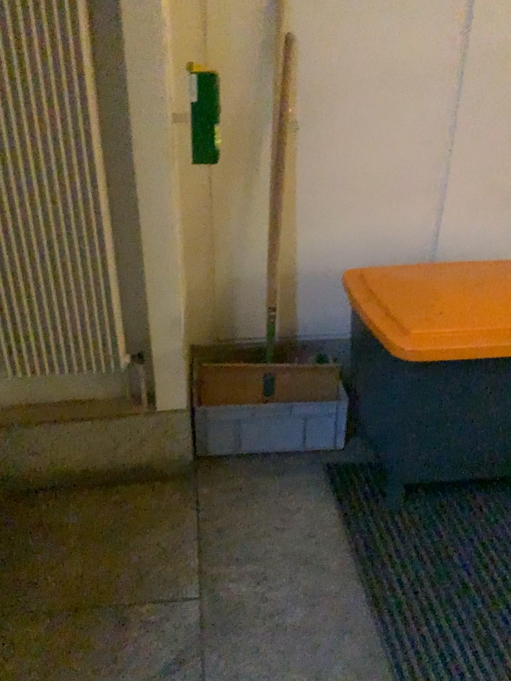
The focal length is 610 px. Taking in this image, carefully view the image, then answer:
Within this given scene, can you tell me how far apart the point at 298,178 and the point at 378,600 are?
147 cm

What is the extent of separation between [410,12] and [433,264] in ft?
2.86

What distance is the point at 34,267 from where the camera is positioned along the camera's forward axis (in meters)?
1.88

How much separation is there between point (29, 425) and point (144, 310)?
58 cm

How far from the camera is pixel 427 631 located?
5.54 ft

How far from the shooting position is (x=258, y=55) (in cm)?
205

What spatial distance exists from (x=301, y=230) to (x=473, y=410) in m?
0.95

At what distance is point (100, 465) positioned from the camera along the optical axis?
7.20ft

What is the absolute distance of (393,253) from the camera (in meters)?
2.46

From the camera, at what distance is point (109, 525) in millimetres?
2027

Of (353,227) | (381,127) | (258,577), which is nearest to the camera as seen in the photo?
(258,577)

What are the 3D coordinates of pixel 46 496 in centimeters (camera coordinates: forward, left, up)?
(215, 74, -55)

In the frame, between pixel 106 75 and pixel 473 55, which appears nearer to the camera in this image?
pixel 106 75

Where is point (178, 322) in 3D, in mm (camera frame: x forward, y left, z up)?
(2239, 284, 68)

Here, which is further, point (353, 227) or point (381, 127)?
point (353, 227)

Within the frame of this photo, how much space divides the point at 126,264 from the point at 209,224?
1.76 feet

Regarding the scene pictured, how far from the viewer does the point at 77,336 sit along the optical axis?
201cm

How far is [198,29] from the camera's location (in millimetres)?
2016

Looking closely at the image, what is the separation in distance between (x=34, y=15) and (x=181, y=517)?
156cm

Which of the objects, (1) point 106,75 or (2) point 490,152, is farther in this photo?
(2) point 490,152

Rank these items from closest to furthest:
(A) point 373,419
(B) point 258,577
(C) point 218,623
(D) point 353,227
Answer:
(C) point 218,623 → (B) point 258,577 → (A) point 373,419 → (D) point 353,227

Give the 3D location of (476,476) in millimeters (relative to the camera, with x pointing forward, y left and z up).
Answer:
(2141, -775, -478)

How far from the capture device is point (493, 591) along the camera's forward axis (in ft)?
5.93
